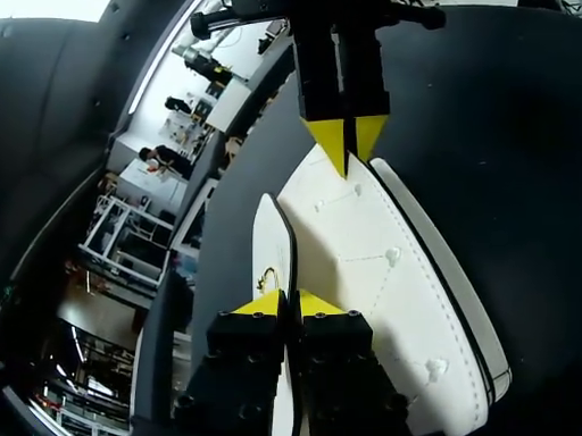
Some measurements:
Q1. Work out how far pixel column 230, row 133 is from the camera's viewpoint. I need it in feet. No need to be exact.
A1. Along the camera's viewing axis, pixel column 230, row 133 is 5 feet out.

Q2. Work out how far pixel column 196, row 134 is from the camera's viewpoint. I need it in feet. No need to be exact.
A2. Along the camera's viewing axis, pixel column 196, row 134 is 18 feet out.

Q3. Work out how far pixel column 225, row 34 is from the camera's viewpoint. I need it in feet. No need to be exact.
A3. Along the camera's viewing axis, pixel column 225, row 34 is 7 feet out.

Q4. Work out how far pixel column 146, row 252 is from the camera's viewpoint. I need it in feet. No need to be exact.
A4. Along the camera's viewing axis, pixel column 146, row 252 is 11 feet out.

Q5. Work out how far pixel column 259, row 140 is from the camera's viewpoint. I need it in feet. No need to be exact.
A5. Along the camera's viewing axis, pixel column 259, row 140 is 2 feet out.

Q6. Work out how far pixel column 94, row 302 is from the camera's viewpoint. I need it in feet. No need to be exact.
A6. Along the camera's viewing axis, pixel column 94, row 302 is 11 feet out.

